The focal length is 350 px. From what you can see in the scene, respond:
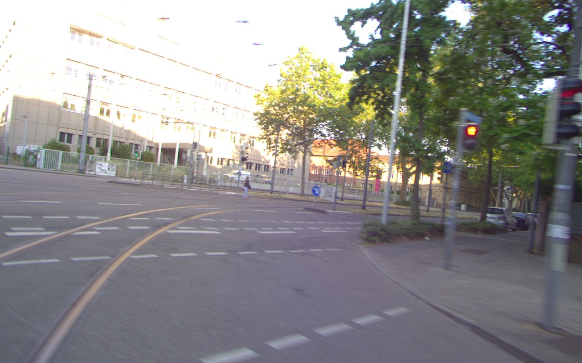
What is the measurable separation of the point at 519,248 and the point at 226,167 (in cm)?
5950

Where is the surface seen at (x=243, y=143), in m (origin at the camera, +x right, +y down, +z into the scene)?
(-9.82, -7.62, 73.20)

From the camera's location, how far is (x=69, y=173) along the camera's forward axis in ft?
124

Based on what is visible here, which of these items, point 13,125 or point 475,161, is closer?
point 475,161

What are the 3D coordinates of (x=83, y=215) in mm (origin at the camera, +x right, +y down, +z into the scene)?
(-5835, 915, 9902)

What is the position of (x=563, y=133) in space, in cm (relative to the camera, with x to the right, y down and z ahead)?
(334, -56, 434)

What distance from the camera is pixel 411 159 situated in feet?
48.5

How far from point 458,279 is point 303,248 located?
3.64 metres

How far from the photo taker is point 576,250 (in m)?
10.6

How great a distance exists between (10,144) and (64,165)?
13.3 meters

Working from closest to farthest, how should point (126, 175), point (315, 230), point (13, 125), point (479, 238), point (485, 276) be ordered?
point (485, 276), point (315, 230), point (479, 238), point (126, 175), point (13, 125)

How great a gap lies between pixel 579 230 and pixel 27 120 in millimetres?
57243

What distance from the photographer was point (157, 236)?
8.15m

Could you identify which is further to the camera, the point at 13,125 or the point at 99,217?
the point at 13,125

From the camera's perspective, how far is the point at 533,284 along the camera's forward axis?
7.26 m

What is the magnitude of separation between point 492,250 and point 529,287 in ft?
19.4

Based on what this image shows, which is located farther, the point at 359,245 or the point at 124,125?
the point at 124,125

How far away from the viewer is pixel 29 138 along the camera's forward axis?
46962mm

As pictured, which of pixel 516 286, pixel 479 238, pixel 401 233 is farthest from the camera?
pixel 479 238

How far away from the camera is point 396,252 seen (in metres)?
10.1

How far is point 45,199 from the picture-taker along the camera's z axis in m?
12.7

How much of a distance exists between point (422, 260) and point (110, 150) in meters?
47.4

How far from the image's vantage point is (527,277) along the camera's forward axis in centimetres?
799
